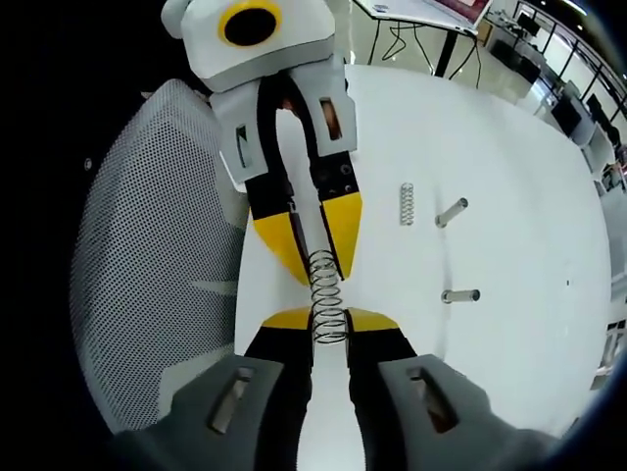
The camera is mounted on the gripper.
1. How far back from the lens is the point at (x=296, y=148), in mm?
Around 291 mm.
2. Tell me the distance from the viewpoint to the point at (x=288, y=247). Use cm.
Around 11.7 cm.
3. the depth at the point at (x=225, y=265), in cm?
Around 24.8 cm.
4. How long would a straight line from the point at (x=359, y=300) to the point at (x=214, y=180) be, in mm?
Around 222 mm.
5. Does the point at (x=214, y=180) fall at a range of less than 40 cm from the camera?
Yes.
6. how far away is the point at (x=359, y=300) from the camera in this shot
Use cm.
Around 21.0 cm.
